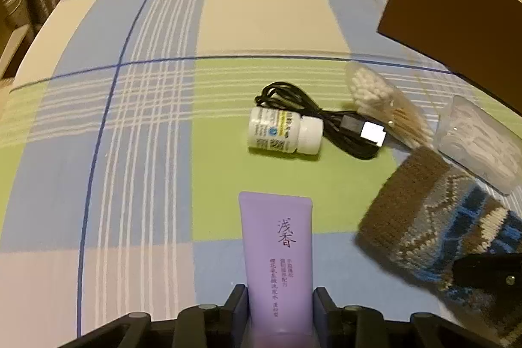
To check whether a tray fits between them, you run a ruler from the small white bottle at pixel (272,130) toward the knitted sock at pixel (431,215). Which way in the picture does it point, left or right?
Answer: right
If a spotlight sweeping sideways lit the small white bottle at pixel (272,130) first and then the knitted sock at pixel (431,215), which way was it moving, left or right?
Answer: right
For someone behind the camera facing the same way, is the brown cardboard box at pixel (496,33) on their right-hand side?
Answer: yes
